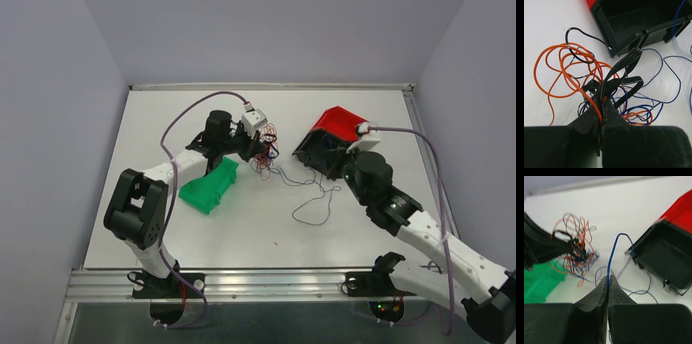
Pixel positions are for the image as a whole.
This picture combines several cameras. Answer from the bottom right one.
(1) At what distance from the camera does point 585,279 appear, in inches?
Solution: It's about 17.2 in away.
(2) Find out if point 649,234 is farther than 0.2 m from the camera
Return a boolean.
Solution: True
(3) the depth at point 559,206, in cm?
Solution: Point 559,206 sits about 65.9 cm away.
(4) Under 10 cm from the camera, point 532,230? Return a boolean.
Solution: False
